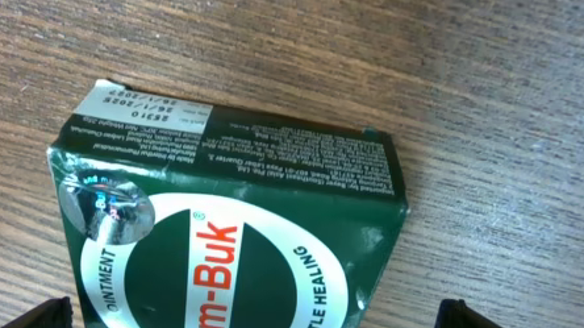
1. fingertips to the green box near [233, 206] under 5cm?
yep
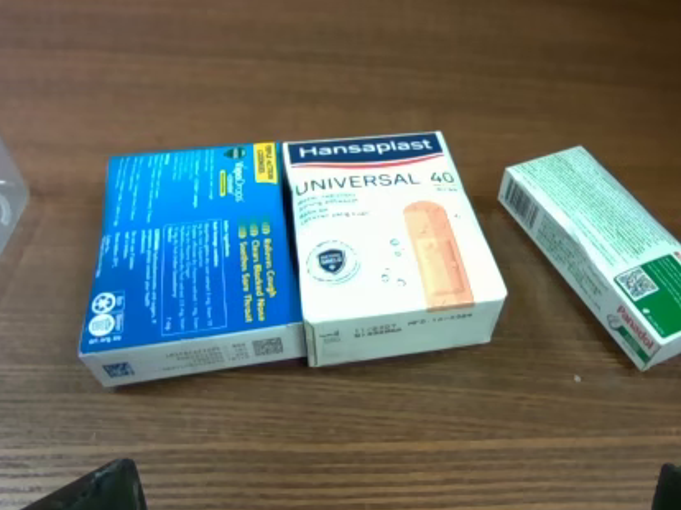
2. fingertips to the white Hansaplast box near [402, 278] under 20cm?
yep
